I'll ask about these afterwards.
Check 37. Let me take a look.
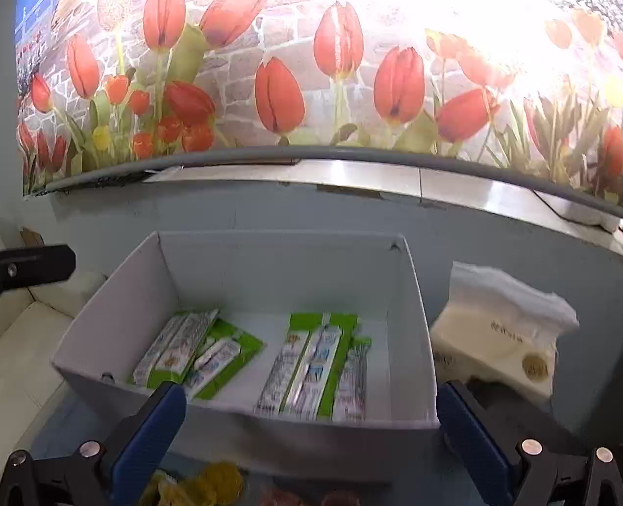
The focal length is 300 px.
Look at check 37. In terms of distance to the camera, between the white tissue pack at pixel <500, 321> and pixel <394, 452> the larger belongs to the white tissue pack at pixel <500, 321>.
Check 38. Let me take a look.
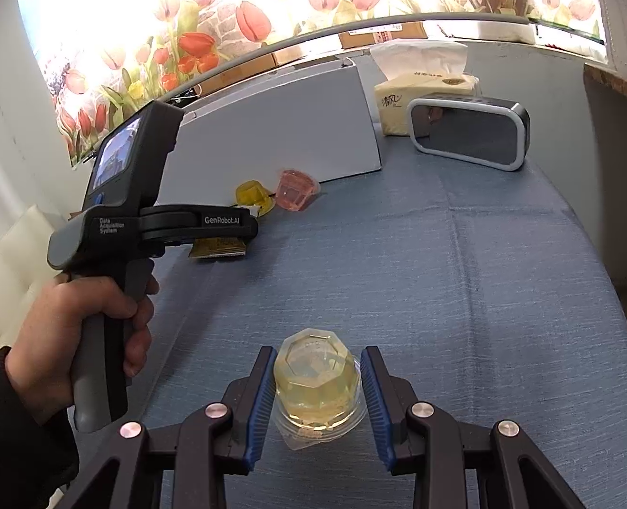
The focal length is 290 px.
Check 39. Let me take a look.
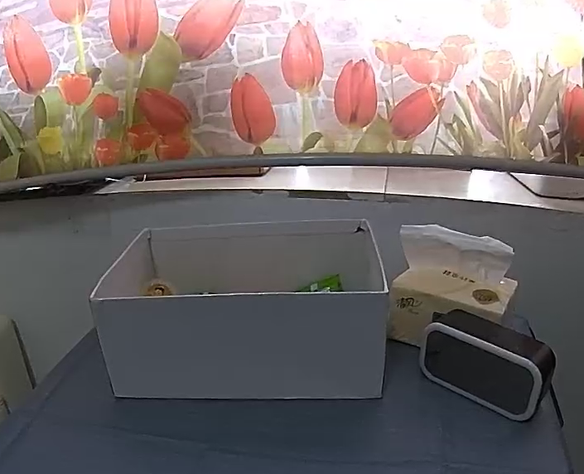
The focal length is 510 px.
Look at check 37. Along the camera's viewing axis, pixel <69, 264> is 11.5 centimeters out.
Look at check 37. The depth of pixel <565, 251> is 32.1 centimeters.
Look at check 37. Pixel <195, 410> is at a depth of 14.8 centimeters.
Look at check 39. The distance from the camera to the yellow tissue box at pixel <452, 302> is 53.1 centimeters.
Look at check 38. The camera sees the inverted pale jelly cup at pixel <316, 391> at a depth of 10.6 centimeters.
